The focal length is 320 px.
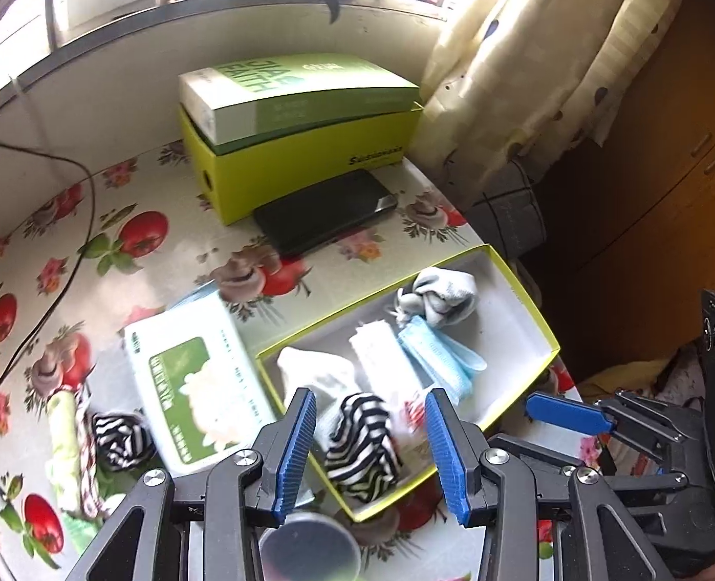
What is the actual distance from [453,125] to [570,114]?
470 millimetres

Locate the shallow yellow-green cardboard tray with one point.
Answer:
(534,301)

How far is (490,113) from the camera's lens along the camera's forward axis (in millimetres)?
394

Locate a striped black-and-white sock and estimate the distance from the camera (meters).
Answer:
(362,442), 0.205 meters

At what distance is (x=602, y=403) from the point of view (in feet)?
0.465

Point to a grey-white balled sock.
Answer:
(441, 293)

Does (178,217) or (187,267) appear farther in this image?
(178,217)

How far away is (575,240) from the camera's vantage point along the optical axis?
808mm

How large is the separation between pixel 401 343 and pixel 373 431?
94mm

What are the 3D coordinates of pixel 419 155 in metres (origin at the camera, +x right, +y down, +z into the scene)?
(0.093, -0.209, 0.449)

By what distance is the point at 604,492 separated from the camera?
0.048m

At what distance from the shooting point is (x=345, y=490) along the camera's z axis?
212 mm

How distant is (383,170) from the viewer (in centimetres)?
42.4

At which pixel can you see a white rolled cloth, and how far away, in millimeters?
(380, 352), 260 millimeters

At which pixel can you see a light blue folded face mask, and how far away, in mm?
(439, 360), 255 mm

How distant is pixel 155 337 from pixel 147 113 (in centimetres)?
31.9

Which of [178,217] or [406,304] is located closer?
[406,304]

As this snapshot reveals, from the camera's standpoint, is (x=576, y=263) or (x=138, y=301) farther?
(x=576, y=263)

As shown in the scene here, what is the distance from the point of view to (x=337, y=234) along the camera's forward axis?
34.5 cm

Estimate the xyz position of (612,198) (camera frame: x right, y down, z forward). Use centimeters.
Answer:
(72.2, -28.5, 65.5)

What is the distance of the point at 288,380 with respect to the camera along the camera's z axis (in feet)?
0.719

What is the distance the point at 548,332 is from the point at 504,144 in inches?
12.15

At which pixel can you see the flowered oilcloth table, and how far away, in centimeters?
[129, 219], 30.4 centimeters
